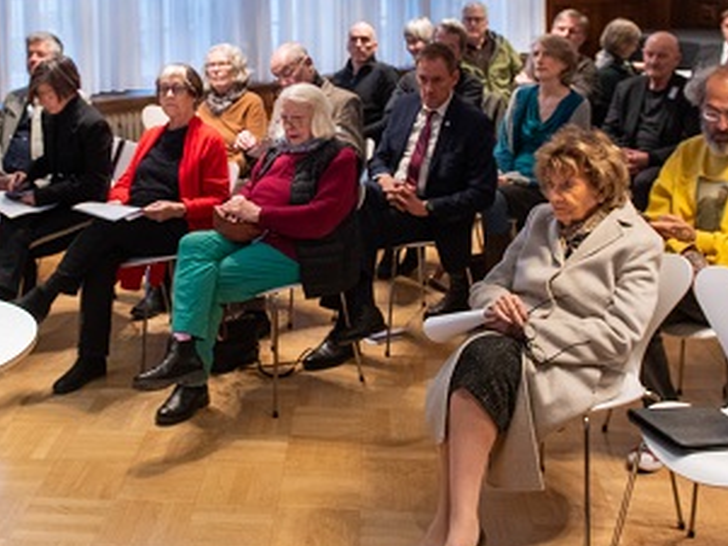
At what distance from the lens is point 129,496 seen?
4.09 metres

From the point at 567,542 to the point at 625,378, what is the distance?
0.52 meters

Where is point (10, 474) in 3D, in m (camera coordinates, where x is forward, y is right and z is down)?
(4.23, -1.17, 0.67)

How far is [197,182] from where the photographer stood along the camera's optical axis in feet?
16.8

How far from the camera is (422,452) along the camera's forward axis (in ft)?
14.8

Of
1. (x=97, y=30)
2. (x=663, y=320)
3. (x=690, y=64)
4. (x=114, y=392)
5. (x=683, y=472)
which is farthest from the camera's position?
(x=690, y=64)

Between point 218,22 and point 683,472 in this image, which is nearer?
point 683,472

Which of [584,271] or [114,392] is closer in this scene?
[584,271]

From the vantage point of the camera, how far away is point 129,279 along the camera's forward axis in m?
5.47

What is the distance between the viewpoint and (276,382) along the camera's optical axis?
487 centimetres

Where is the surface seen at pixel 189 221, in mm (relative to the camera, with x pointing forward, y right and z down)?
(5034, -684, -204)

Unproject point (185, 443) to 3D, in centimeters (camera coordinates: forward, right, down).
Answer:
(454, -63, 60)

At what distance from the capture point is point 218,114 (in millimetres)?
6234

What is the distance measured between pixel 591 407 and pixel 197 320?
1.64m

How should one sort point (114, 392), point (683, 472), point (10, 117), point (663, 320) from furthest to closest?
point (10, 117)
point (114, 392)
point (663, 320)
point (683, 472)

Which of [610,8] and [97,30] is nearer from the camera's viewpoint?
[97,30]

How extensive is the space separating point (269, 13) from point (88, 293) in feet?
12.0

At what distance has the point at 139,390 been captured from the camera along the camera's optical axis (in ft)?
16.0

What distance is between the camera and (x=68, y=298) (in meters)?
6.36

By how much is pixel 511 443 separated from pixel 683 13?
31.9 feet

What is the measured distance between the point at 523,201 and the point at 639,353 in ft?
7.92

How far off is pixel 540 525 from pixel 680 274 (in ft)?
2.83

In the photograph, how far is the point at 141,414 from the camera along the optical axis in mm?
4796
